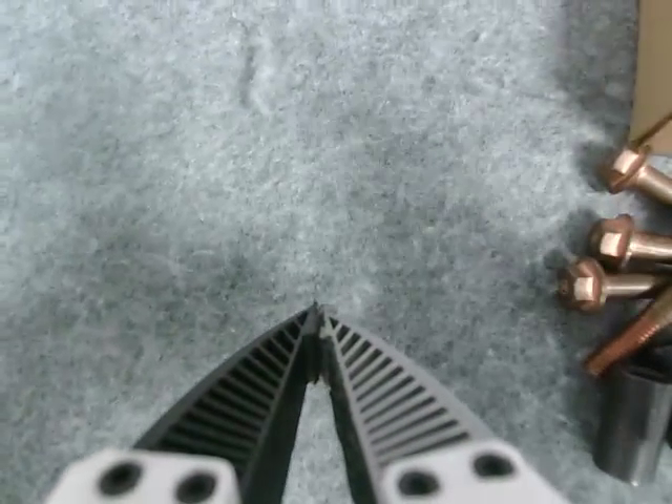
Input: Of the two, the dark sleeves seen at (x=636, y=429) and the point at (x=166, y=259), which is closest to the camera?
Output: dark sleeves seen at (x=636, y=429)
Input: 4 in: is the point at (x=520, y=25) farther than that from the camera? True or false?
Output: True.
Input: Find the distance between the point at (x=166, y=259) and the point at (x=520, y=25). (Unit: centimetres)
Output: 18.1
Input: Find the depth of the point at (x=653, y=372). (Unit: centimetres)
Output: 15.9
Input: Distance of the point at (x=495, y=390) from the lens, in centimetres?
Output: 16.9
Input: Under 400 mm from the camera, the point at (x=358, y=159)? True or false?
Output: True.
